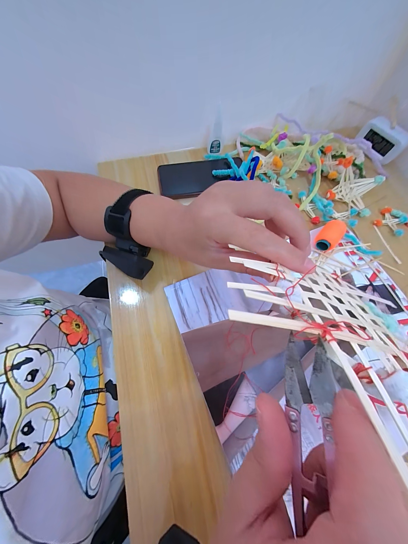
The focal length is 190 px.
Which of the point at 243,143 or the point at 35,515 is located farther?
the point at 243,143

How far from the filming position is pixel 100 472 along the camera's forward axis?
7.06 inches

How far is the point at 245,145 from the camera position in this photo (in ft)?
1.28

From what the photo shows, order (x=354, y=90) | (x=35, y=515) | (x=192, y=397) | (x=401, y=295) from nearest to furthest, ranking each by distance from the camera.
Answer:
(x=35, y=515), (x=192, y=397), (x=401, y=295), (x=354, y=90)

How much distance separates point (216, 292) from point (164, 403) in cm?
15.2

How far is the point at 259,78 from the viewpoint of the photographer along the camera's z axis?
0.922 feet

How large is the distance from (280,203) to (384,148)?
1.457 ft

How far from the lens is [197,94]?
0.771 feet

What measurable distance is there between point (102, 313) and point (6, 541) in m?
0.21

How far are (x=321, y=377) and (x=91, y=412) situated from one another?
22.2 centimetres

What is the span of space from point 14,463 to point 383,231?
1.738ft

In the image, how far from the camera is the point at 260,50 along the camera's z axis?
0.22 m

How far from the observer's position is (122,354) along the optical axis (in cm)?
24.7

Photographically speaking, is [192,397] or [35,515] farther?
[192,397]

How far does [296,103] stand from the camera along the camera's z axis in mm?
381

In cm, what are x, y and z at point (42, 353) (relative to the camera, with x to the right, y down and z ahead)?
(-14.2, 7.2, 16.5)

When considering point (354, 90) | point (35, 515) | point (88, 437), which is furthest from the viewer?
point (354, 90)

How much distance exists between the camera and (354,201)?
13.62 inches

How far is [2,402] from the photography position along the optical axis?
131mm

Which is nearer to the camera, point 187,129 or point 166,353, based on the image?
point 166,353

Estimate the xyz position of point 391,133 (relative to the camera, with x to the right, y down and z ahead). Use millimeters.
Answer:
(357, -263, 356)

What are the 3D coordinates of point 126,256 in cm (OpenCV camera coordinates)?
(-10.2, -2.0, 24.6)

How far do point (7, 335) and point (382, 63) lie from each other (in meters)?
0.69
